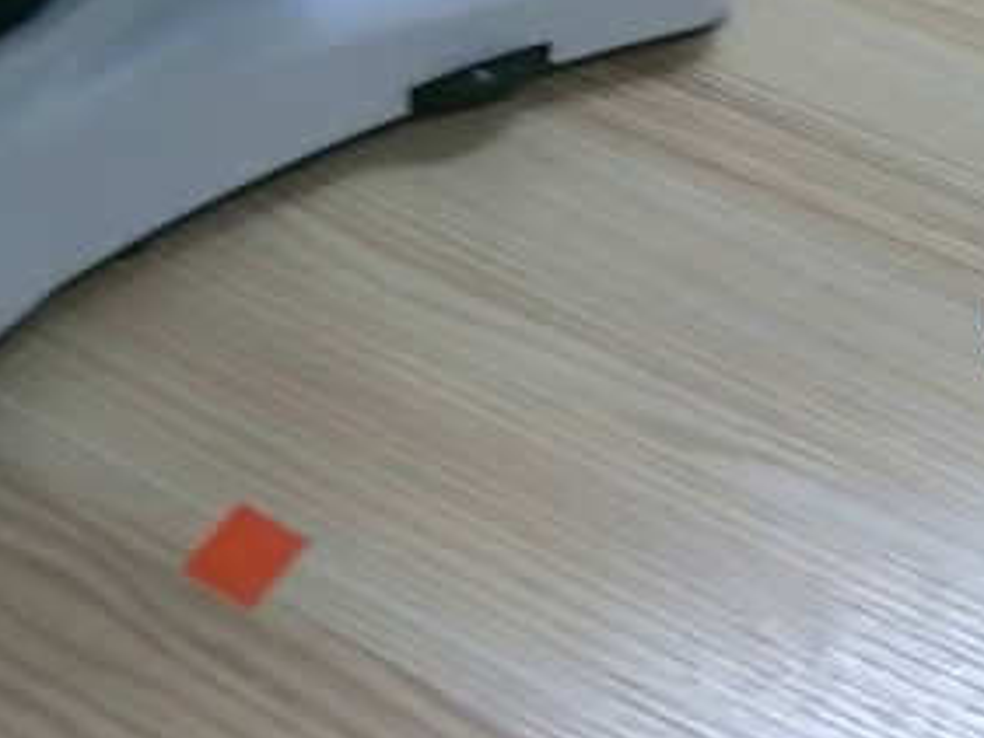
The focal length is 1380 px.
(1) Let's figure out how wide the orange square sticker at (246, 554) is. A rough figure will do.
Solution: 2 centimeters
